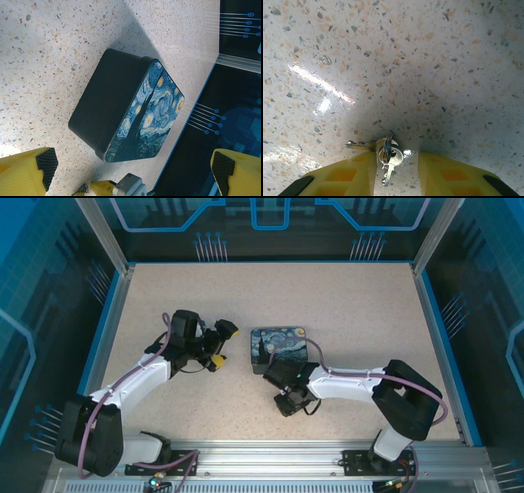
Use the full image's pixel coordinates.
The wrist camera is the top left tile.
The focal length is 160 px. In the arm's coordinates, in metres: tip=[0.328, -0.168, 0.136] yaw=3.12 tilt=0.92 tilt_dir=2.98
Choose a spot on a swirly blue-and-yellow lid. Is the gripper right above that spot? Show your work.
Swirly blue-and-yellow lid: pixel (134, 110)
Spot straight below the gripper: (35, 89)
Error right in the picture ≈ 0.067 m
Error up in the picture ≈ -0.031 m
Picture right, in the arm's axes = (cos(yaw), sin(yaw)) = (cos(3.12), sin(3.12)) = (-1.000, 0.022)
Picture up, in the arm's axes = (-sin(yaw), cos(yaw)) = (-0.022, -1.000)
Move = error right × picture right + error up × picture up = 0.067 × (-1.000, 0.022) + (-0.031) × (-0.022, -1.000) = (-0.066, 0.032) m
Target = tip + move = (0.328, -0.168) + (-0.066, 0.032) = (0.262, -0.136) m
Length of the move = √((-0.066)² + 0.032²) = 0.073 m
Lined up (within 0.02 m)? 0.073 ≥ 0.02, so no
